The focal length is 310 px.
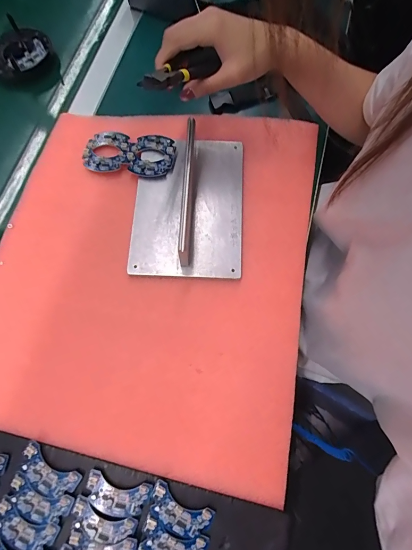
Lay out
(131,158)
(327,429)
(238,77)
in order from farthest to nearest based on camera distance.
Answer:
(327,429)
(131,158)
(238,77)

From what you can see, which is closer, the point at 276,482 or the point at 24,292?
the point at 276,482

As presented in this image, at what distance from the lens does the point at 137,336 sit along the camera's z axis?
37.1 centimetres

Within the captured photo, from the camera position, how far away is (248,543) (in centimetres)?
30.6

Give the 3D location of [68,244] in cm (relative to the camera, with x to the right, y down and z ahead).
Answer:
(-18.0, -4.0, 40.7)

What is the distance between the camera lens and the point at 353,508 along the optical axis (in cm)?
72.7

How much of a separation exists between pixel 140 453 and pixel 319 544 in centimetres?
65.5

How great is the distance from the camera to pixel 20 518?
30.5 cm

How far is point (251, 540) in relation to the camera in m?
0.31

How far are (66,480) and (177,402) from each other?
133 mm

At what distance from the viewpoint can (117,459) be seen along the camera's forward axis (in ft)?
1.08

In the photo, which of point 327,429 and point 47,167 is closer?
point 47,167

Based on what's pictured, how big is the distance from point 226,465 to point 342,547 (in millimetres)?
614

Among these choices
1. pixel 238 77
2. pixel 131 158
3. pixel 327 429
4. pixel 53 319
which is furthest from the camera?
pixel 327 429

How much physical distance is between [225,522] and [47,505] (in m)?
0.18

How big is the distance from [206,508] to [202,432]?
68 millimetres

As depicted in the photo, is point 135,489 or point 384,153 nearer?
point 384,153

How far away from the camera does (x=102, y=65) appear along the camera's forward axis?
550 mm

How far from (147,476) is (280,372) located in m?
0.18

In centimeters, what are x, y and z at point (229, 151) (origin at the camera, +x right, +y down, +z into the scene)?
(3.4, -17.3, 43.7)

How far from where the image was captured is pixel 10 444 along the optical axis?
12.93 inches

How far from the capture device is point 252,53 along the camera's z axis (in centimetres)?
33.4

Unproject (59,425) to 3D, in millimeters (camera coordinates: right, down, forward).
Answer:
(-159, 164, 337)
